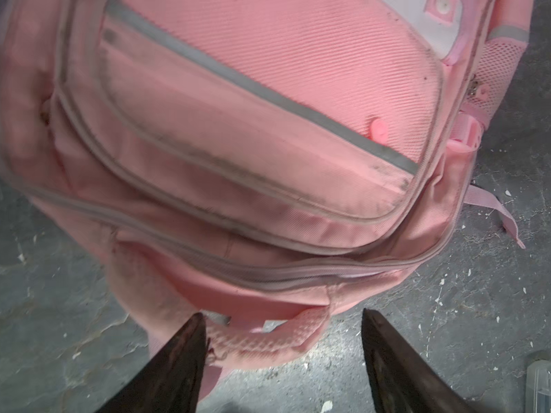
[request] Taking 200 mm as the threshold, is the point at (195, 356) beyond it from the camera?
[reply] No
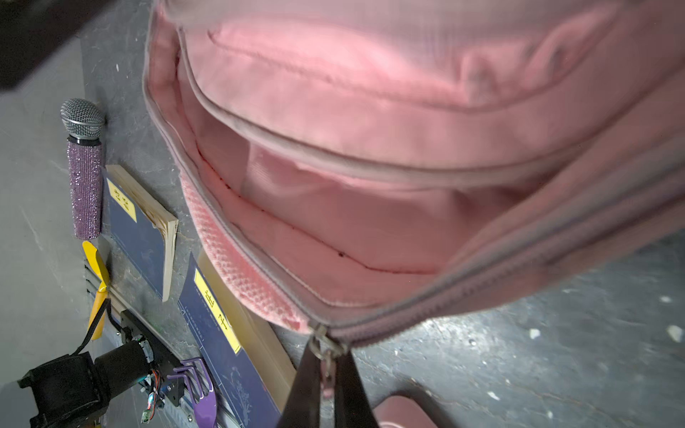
[request] Taking 200 mm as the threshold, is the point at (123, 337) beyond it from the camera?
[reply] Yes
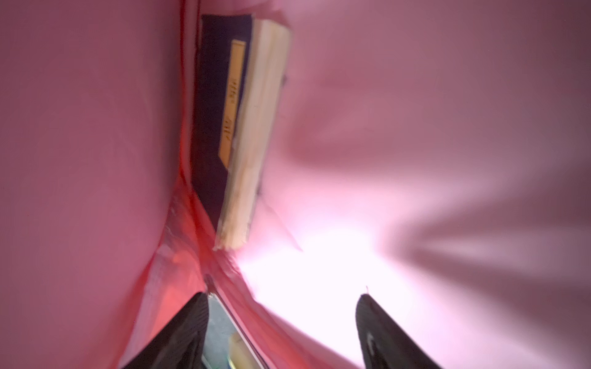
[request] Taking 200 mm as the threshold, is the point at (318, 269) beyond it from the camera?
[reply] No
